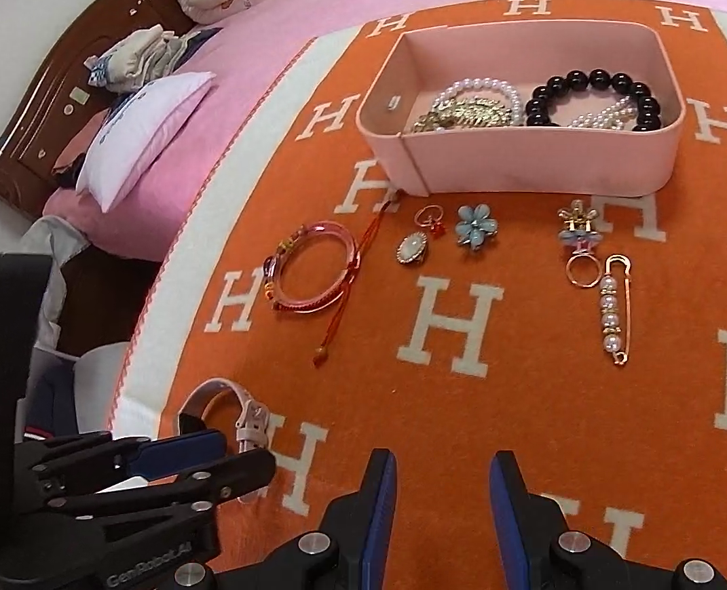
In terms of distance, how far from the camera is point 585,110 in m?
0.219

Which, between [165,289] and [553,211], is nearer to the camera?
[553,211]

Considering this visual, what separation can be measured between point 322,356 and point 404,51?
0.220m

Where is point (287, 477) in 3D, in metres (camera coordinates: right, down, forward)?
(-0.041, 0.090, 0.193)

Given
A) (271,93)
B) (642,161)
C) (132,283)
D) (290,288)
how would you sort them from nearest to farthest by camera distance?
(642,161) < (290,288) < (271,93) < (132,283)

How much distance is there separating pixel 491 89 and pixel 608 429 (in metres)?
0.237

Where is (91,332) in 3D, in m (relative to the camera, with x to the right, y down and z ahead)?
(-0.880, 0.076, 1.128)

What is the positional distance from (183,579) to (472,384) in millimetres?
141

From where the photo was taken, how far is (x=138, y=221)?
2.826 feet

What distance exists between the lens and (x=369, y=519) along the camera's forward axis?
84 mm

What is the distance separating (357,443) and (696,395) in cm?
15.4

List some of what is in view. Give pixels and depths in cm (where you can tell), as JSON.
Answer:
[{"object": "wooden headboard", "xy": [57, 94]}, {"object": "blue flower brooch", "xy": [476, 228], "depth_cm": 19.9}, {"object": "pearl pendant", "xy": [413, 250], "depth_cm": 21.6}, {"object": "pink bangle", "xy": [314, 270]}, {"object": "black bead bracelet", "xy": [599, 94]}, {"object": "ring charm", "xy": [579, 235]}]

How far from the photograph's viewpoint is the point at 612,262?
0.554 feet

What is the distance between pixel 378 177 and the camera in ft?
0.865

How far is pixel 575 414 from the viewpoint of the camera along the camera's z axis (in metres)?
0.147

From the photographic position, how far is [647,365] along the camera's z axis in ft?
0.464

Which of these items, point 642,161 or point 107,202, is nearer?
point 642,161

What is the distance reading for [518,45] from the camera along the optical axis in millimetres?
236
